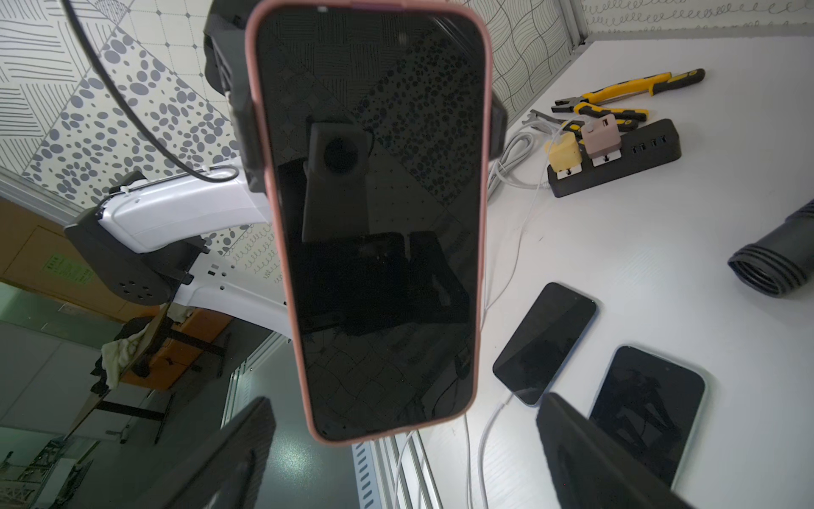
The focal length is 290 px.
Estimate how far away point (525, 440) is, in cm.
33.7
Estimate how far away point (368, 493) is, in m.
0.43
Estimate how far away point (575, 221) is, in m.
0.44
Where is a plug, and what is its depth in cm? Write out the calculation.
Position in the image: (600, 133)
Opposite edges: (595, 120), (610, 160)
Apparent size = √((610 − 595)² + (160 − 120)²) = 43 px
Actual size ≈ 6.2 cm
Depth = focal length × actual size ÷ apparent size = 290 × 6.2 ÷ 43 = 41.8 cm
